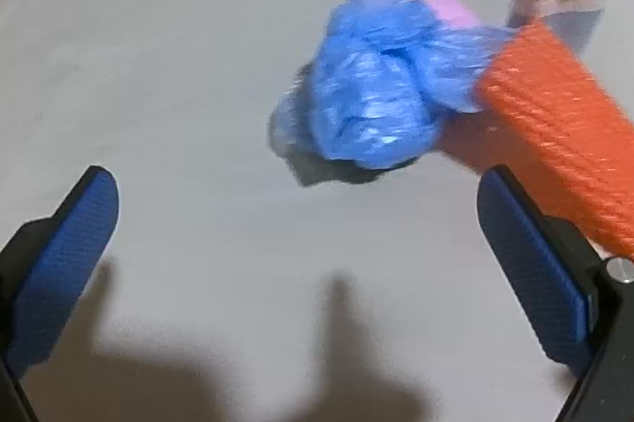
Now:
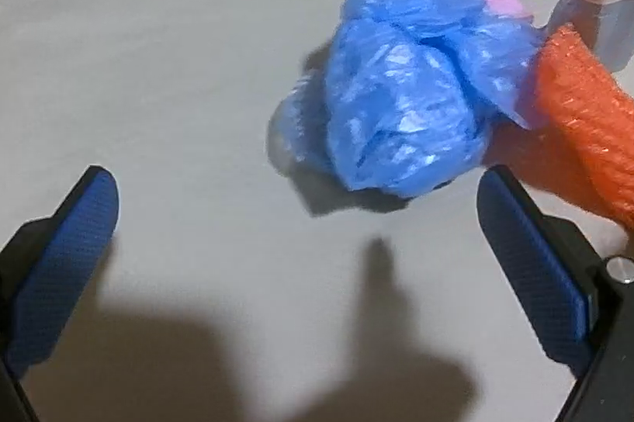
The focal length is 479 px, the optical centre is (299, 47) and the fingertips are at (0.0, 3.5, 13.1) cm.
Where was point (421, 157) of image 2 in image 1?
[383, 137]
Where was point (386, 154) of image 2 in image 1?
[355, 134]
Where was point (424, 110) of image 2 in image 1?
[384, 102]
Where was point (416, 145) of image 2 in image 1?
[379, 128]
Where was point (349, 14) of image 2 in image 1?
[330, 31]
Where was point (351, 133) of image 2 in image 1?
[328, 117]
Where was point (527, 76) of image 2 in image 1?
[470, 77]
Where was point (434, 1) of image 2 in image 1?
[397, 20]
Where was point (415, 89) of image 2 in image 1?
[377, 86]
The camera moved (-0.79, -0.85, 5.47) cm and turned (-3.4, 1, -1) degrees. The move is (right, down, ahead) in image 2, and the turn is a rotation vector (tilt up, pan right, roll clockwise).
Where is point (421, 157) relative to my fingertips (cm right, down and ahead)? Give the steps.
Same point in image 1: (383, 137)
Lens distortion: small
Without the rotation = (383, 137) rotated by (3.4, -1, 1) degrees = (372, 109)
Shift in x = 372 - 421 = -49 px
Pixels from centre = 372 - 299 = 73 px
Depth = (focal length * move right - pixels from centre * move ahead) / shift = (479 * (-0.79) - 73 * 5.47) / (-49) = (-378.41 - 399.31) / (-49) = -777.72 / (-49) = 15.9 cm
Right of the camera ≈ 4.2 cm
Down from the camera ≈ 3.8 cm
From the fingertips = (right, down, depth) - fingertips = (4.2, 3.8, 15.9) - (0.0, 3.5, 13.1) = (4.2, 0.3, 2.8) cm
Between the fingers? no
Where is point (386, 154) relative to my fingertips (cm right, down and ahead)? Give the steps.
Same point in image 1: (355, 134)
Lens distortion: small
Without the rotation = (355, 134) rotated by (3.4, -1, 1) degrees = (345, 106)
Shift in y = 106 - 154 = -48 px
Pixels from centre = 106 - 47 = 59 px
Depth = (focal length * move down - pixels from centre * move ahead) / shift = (479 * (-0.85) - 59 * 5.47) / (-48) = (-407.15 - 322.73) / (-48) = -729.88 / (-48) = 15.2 cm
Right of the camera = (x - centre x) * depth / focal length = (386 - 299) * 15.2 / 479 = 2.8 cm
Down from the camera = (y - centre y) * depth / focal length = (154 - 47) * 15.2 / 479 = 3.4 cm
From the fingertips = (right, down, depth) - fingertips = (2.8, 3.4, 15.2) - (0.0, 3.5, 13.1) = (2.8, -0.1, 2.1) cm
Between the fingers? no
